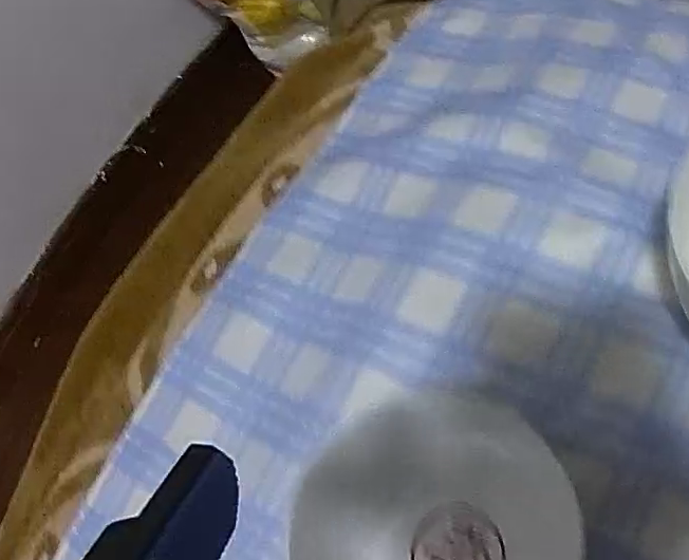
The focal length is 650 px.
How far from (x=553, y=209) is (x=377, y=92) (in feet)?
0.571

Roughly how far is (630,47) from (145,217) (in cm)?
94.3

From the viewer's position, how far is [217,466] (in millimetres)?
108

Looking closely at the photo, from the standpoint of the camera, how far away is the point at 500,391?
28.4 centimetres

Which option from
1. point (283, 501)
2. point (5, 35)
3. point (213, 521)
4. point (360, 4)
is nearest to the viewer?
point (213, 521)

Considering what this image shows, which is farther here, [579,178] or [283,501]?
[579,178]

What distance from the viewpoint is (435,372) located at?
0.300 metres

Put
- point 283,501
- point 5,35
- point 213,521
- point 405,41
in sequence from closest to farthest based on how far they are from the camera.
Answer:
point 213,521 → point 283,501 → point 405,41 → point 5,35

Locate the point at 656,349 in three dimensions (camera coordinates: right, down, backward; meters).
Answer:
(0.138, 0.032, -0.266)

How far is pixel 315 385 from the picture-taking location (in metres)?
0.328

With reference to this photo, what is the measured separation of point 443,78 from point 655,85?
0.143 metres

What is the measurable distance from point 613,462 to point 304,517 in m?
0.129

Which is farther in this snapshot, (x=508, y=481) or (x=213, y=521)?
(x=508, y=481)

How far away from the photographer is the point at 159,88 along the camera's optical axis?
3.745ft

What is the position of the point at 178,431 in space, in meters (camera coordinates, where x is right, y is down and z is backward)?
(-0.095, 0.083, -0.351)

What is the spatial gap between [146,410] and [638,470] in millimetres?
268

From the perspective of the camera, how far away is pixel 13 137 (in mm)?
949

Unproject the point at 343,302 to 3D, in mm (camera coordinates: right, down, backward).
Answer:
(0, 12, -348)

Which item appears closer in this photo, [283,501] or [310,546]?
[310,546]

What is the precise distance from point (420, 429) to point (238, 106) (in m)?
1.101

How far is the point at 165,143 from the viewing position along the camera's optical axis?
117.5 centimetres

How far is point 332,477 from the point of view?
252 millimetres

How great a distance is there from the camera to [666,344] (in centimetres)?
26.6
